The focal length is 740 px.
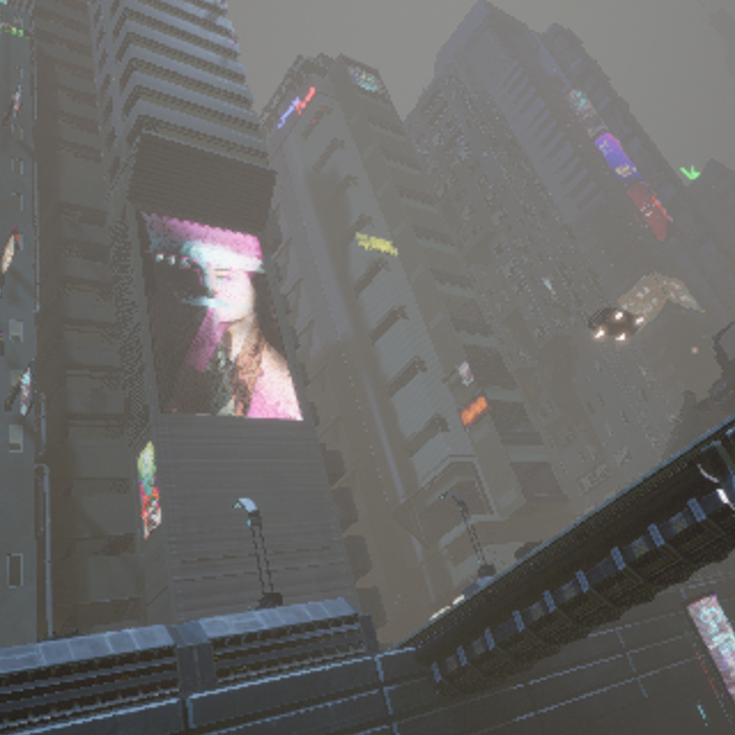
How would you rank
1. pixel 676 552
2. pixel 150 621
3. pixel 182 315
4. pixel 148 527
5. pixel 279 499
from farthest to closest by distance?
pixel 182 315, pixel 148 527, pixel 279 499, pixel 150 621, pixel 676 552

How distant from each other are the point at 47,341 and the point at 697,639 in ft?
122

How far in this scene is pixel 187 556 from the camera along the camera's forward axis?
35.5 metres

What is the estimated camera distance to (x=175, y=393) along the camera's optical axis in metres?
64.2

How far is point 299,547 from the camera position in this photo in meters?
38.8

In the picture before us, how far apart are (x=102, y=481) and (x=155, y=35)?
105ft

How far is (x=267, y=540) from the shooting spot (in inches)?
1499

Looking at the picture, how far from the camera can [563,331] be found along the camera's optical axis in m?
76.4

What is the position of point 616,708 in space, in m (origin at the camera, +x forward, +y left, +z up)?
(28.47, -9.49, -12.51)

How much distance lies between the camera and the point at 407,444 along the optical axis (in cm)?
6674

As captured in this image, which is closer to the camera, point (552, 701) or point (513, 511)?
point (552, 701)

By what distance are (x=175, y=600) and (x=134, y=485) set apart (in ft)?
24.1

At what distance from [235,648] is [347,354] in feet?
175

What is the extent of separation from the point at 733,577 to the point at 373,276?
44647 millimetres

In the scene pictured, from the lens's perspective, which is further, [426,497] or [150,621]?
[426,497]

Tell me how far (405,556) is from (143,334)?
33832 millimetres

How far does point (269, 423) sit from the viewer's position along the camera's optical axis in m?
42.2

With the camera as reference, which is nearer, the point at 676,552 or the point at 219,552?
the point at 676,552

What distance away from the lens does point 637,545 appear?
18841 millimetres

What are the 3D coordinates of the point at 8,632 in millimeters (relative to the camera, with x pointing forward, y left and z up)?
(31751, 13360, -9742)

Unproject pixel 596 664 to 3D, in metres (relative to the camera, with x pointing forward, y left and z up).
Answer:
(29.17, -8.97, -11.21)

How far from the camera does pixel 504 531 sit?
6218 centimetres

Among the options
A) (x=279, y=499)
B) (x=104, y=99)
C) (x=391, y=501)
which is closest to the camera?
(x=279, y=499)
